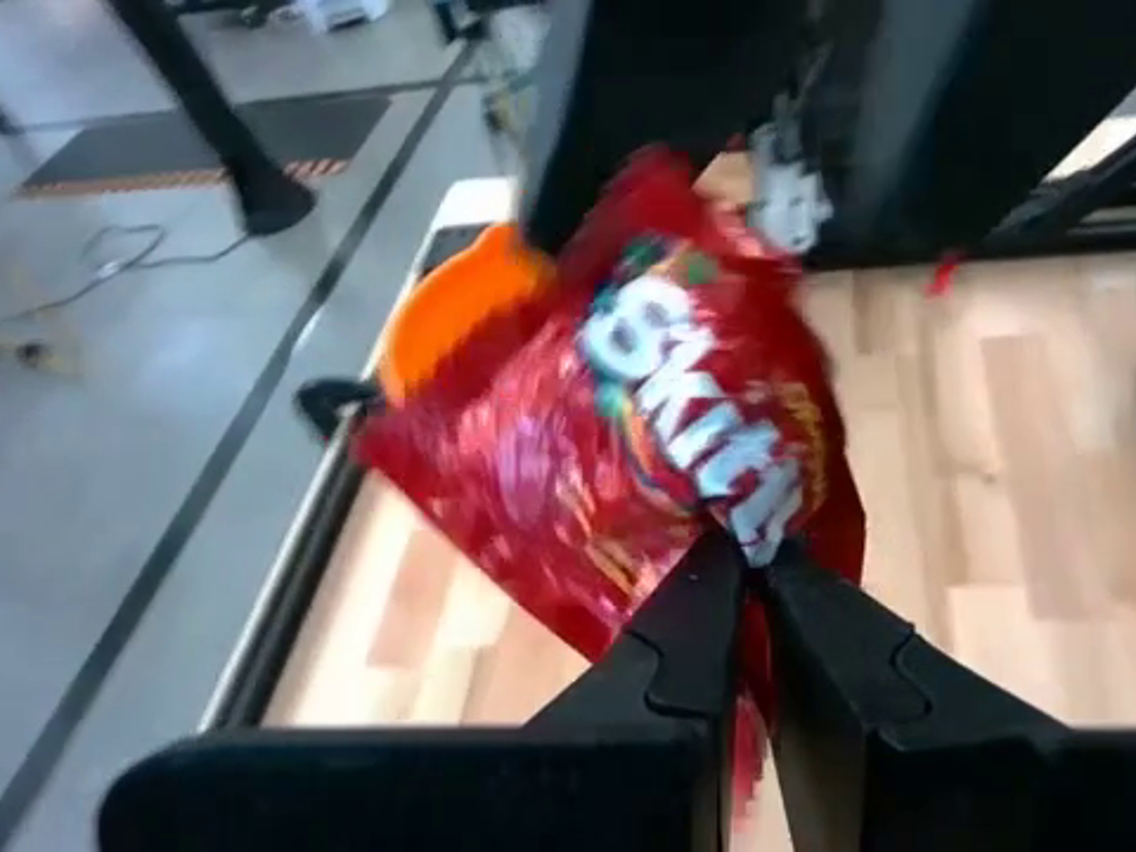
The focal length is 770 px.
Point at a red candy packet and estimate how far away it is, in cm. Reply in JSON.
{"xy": [618, 422], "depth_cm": 10.2}
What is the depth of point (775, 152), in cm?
69.0
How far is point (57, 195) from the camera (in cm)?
300.4
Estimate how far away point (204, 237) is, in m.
2.606
